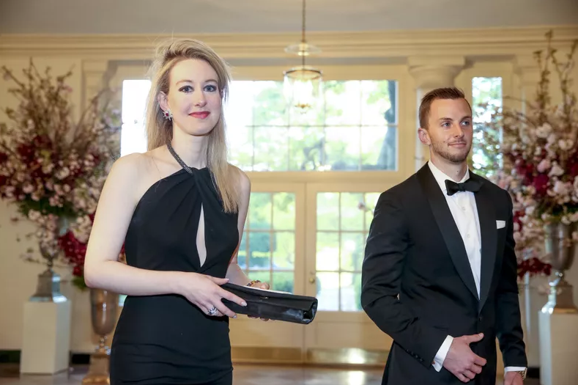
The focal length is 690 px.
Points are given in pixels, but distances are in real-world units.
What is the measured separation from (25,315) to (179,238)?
513cm

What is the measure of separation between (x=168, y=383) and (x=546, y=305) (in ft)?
16.3

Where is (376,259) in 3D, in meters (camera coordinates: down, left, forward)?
(0.21, -0.28, 2.21)

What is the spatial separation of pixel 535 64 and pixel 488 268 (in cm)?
514

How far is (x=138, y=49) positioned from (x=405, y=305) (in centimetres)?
558

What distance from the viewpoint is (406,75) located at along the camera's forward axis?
7.25 metres

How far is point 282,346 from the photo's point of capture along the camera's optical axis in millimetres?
7160

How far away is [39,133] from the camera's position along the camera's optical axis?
654cm

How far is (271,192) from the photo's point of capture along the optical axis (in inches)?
288

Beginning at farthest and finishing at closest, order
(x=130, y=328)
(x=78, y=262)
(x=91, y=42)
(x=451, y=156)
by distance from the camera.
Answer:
(x=91, y=42) → (x=78, y=262) → (x=451, y=156) → (x=130, y=328)

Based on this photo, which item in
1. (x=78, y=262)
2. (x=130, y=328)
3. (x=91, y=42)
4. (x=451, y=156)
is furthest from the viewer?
(x=91, y=42)

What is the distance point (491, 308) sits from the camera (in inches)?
88.3

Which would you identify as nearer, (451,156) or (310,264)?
(451,156)

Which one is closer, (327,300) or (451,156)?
(451,156)

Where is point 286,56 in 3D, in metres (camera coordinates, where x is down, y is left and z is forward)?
(-1.38, 0.03, 7.02)

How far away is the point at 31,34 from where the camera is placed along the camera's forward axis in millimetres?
7057

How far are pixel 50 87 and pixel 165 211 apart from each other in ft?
18.1

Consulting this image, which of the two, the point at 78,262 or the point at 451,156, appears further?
the point at 78,262

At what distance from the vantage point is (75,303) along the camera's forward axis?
7.21 meters

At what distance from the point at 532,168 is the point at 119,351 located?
483 centimetres

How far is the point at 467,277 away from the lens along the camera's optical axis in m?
2.17

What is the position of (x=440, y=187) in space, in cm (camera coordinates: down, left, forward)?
(-2, -51, 234)

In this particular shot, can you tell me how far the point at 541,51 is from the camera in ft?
20.9
